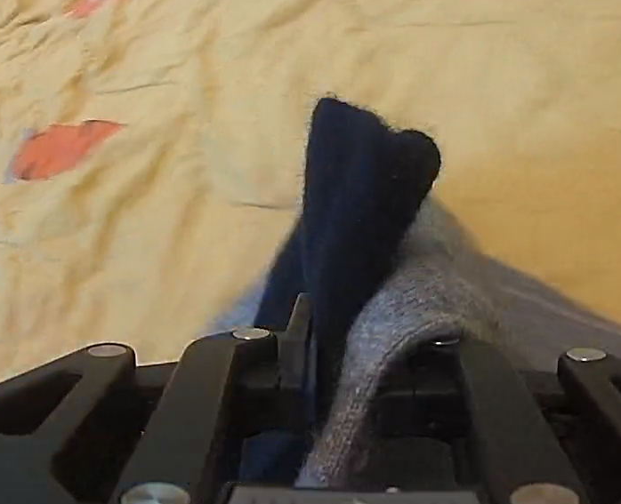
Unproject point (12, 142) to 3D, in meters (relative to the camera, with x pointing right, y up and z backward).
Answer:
(-0.211, 0.071, -0.430)

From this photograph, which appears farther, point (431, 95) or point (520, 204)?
point (431, 95)

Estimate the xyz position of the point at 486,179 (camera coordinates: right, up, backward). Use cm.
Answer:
(8.1, 3.3, -29.9)

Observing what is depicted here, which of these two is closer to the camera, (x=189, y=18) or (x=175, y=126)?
(x=175, y=126)

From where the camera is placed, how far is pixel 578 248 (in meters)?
0.263

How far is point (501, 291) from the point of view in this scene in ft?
0.842

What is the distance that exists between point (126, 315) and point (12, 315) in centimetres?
7.8

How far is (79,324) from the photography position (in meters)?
0.324

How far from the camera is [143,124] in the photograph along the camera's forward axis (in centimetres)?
39.3

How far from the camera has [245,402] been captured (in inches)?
3.62

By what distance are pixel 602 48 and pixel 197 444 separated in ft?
1.068

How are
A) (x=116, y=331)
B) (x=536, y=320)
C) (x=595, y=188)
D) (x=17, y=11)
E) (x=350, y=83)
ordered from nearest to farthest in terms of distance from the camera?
(x=536, y=320)
(x=595, y=188)
(x=116, y=331)
(x=350, y=83)
(x=17, y=11)

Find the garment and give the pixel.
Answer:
(360, 198)

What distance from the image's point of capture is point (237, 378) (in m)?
0.091

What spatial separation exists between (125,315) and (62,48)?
0.900ft

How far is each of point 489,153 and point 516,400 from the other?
0.806 ft

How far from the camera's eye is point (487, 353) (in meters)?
0.094

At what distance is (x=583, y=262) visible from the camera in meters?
0.260
